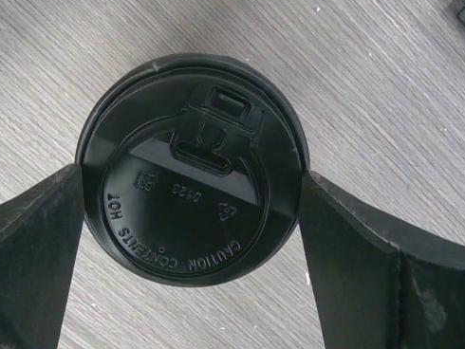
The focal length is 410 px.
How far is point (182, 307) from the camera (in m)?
0.29
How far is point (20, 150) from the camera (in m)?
0.26
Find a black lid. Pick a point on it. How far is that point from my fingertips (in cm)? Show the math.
Where the fingertips would meet: at (191, 177), depth ≈ 14.9 cm
Black lid: at (192, 151), depth ≈ 14.4 cm
Ahead = object depth - fingertip depth = 14.4 - 14.9 = -0.5 cm
Right of the fingertips ≈ 0.0 cm
Down from the fingertips ≈ -1.0 cm
Distance = √(ahead² + right² + down²) = √((-0.5)² + 0.0² + (-1.0)²) = 1.1 cm
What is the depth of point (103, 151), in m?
0.14
